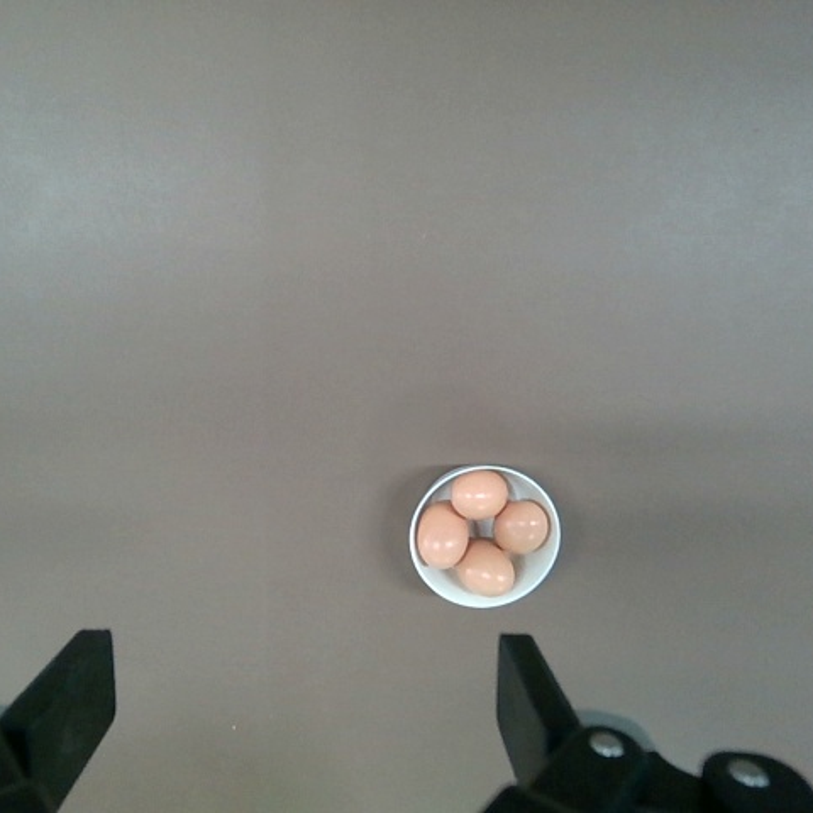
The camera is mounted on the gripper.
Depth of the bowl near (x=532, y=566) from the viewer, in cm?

53.1

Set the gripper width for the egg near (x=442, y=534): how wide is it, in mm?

40

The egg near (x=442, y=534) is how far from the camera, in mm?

517

